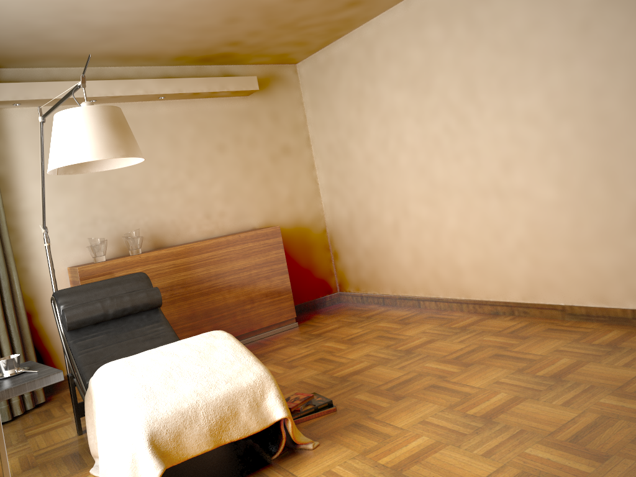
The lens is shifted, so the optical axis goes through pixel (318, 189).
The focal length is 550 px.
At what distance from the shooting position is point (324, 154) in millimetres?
5473

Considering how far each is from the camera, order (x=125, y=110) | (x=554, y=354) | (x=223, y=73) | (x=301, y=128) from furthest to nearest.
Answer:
(x=301, y=128)
(x=223, y=73)
(x=125, y=110)
(x=554, y=354)

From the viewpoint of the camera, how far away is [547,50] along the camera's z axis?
3.39 m

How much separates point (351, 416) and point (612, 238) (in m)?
1.86

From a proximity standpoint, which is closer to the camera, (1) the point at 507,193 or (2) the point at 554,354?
(2) the point at 554,354

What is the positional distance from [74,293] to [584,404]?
2.81 meters

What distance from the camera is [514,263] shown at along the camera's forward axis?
380cm

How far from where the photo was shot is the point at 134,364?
2364 millimetres

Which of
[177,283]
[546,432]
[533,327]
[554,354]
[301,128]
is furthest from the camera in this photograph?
[301,128]

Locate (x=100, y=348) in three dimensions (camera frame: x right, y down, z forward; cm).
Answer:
(-122, 90, 309)

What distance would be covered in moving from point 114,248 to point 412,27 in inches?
116

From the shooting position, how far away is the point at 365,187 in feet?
16.5

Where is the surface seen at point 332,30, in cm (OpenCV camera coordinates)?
(13, -137, 475)

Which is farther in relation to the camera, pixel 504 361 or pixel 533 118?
pixel 533 118

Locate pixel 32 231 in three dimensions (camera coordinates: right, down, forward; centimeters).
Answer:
(-215, 32, 414)

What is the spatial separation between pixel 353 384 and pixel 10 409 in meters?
2.30

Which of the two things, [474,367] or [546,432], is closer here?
[546,432]

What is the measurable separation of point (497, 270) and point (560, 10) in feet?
5.86

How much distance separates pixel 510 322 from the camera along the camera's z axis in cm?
371

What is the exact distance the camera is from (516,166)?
3685 millimetres

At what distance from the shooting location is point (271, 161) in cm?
535

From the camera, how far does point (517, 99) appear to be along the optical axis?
3.61 m

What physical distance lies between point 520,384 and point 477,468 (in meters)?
0.79
